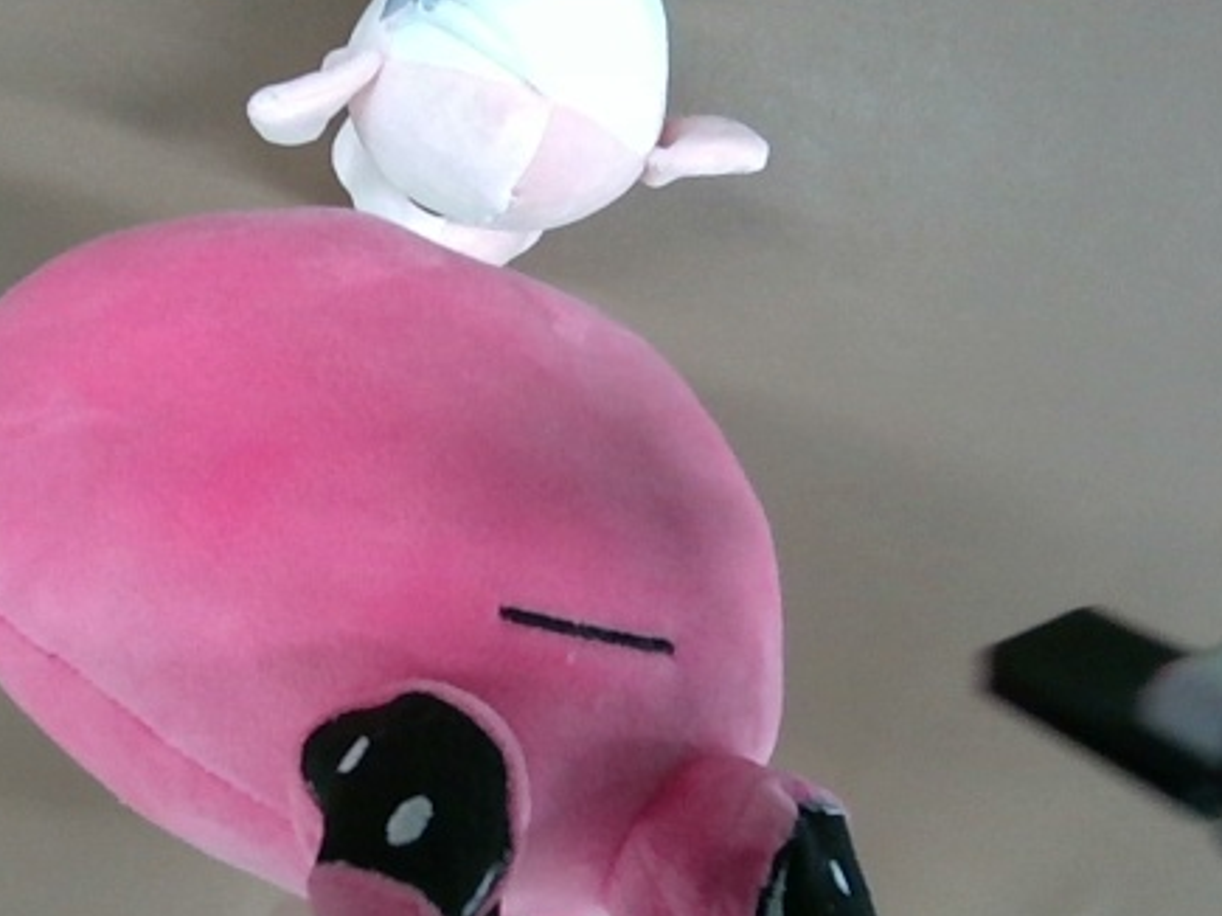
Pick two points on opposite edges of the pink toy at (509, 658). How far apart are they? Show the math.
True size ~ 12.4 cm
Edge pixels: (100, 775), (776, 582)
Size in pixels = sqrt((776 - 100)**2 + (775 - 582)**2) = 703 px
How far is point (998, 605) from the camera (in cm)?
63.5
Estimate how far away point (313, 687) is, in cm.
17.3
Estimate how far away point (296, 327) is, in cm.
18.8
